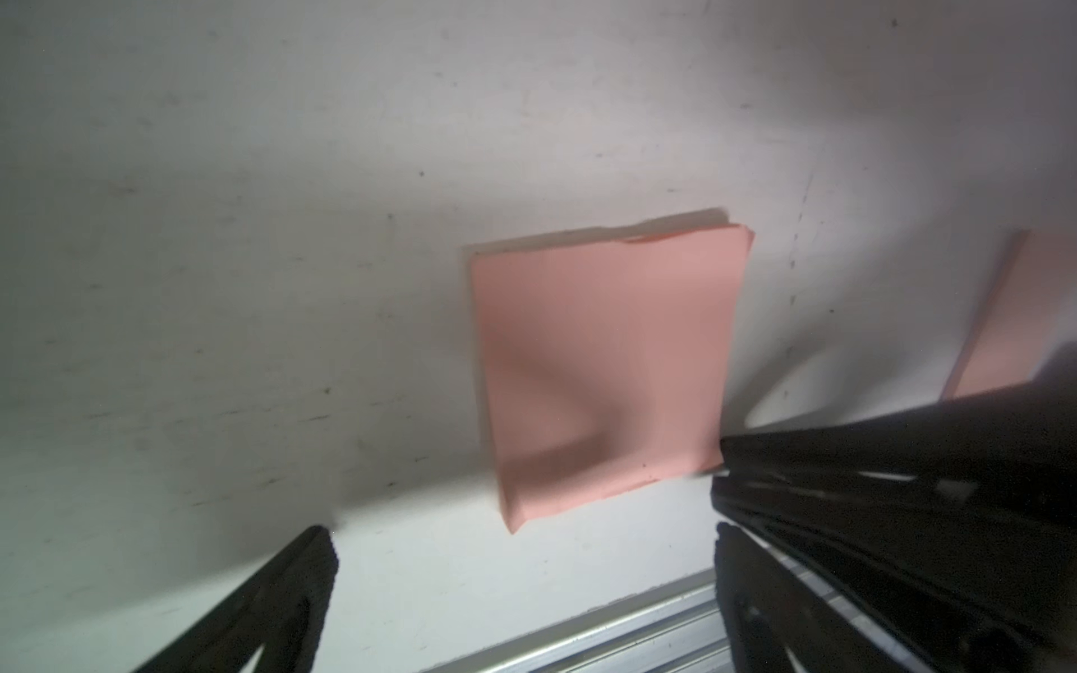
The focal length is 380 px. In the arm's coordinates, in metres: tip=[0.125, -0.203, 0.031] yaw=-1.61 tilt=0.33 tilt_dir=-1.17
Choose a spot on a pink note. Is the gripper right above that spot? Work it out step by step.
Pink note: at (603, 321)
Spot straight below the gripper: (511, 481)
Error right in the image ≈ 0.027 m
Error up in the image ≈ 0.047 m
Image right, in the arm's axes = (cos(yaw), sin(yaw)) = (cos(-1.61), sin(-1.61)) = (-0.039, -0.999)
Image up, in the arm's axes = (-sin(yaw), cos(yaw)) = (0.999, -0.039)
Move = error right · image right + error up · image up = 0.027 · (-0.039, -0.999) + 0.047 · (0.999, -0.039) = (0.046, -0.029) m
Goal = tip + move = (0.125, -0.203) + (0.046, -0.029) = (0.171, -0.232) m
Distance to move = √(0.046² + (-0.029)²) = 0.054 m
Lined up (within 0.02 m)? 0.054 ≥ 0.02, so no
